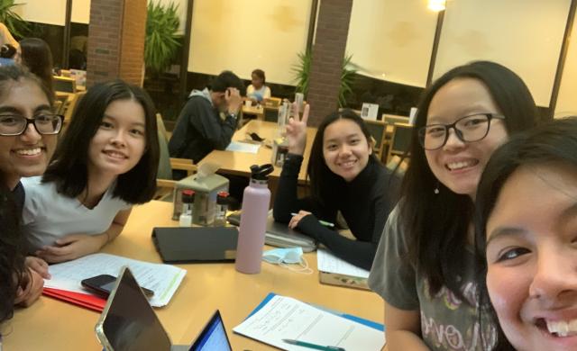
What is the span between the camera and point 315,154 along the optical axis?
2.39 metres

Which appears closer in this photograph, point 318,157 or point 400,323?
point 400,323

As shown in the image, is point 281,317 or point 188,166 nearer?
point 281,317

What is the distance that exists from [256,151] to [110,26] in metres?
4.01

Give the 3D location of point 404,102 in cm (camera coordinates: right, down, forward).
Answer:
(185, -117, 823)

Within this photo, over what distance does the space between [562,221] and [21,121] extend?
4.09 ft

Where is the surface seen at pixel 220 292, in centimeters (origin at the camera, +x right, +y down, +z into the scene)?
(-20, 35, 154)

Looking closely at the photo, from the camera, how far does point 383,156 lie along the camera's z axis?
6.93 metres

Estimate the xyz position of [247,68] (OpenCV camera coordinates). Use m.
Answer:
(-0.68, -1.76, 8.51)

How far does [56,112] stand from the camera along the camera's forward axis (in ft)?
4.78

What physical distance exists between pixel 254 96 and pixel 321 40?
4.89ft

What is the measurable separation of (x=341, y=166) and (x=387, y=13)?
6.41 meters

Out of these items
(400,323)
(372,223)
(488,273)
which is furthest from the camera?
(372,223)

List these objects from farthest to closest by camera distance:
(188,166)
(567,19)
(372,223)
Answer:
(567,19) → (188,166) → (372,223)

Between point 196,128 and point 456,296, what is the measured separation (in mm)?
2883

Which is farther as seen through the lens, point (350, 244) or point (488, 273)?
point (350, 244)

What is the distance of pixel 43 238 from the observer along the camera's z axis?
1.65 metres

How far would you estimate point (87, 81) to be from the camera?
7059 millimetres

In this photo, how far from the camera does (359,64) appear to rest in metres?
8.23

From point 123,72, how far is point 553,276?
7120 mm

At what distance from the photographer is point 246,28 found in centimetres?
837

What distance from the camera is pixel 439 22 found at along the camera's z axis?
7949 millimetres

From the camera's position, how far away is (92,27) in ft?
22.7
